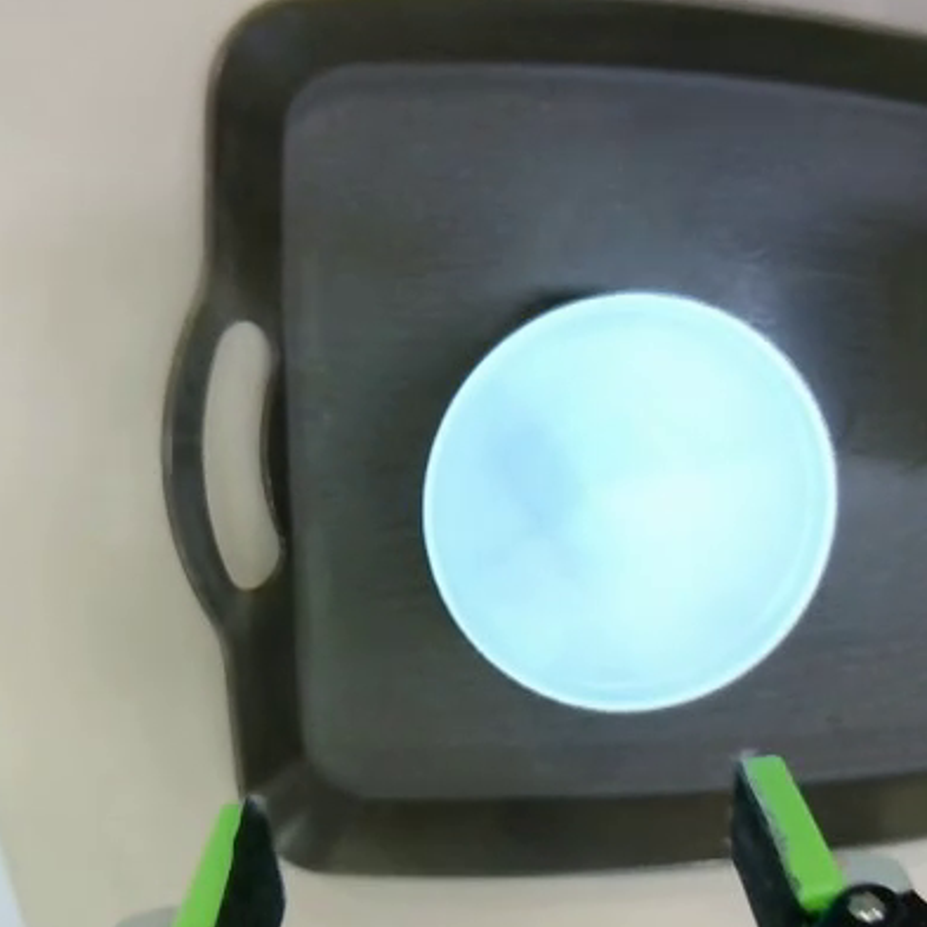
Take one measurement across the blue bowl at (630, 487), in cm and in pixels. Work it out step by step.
Actual size ~ 13.4 cm
Edges: (629, 293), (629, 711)
Size in the image = 711 - 293 = 418 px
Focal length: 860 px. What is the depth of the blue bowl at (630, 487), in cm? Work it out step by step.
Depth = focal length * actual size / size in the image = 860 * 13.4 / 418 = 27.6 cm
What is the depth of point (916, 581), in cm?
30.5
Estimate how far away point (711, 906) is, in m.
0.333
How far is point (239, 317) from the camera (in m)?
0.262
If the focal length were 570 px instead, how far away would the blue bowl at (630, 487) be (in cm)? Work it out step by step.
Depth = focal length * actual size / size in the image = 570 * 13.4 / 418 = 18.3 cm
